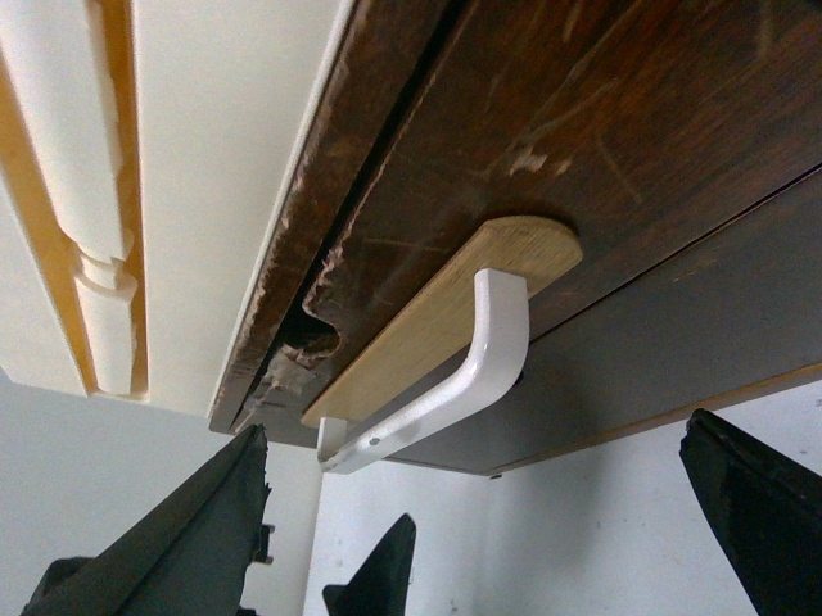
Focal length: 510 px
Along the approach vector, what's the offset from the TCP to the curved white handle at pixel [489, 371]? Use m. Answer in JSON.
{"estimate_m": 0.017}
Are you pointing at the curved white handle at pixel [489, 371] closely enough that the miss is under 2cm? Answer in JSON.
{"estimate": true}
